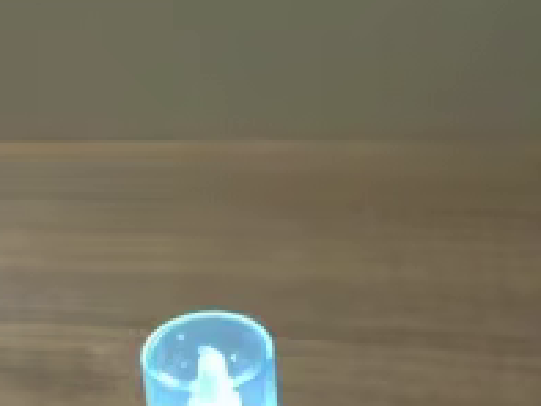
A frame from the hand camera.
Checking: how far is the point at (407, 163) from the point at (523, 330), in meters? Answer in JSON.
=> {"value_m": 0.181}
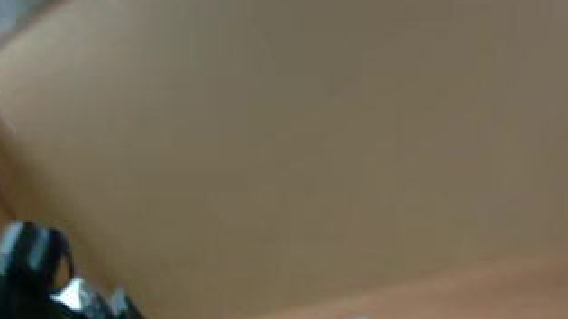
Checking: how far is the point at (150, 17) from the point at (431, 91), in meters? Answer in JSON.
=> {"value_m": 0.504}
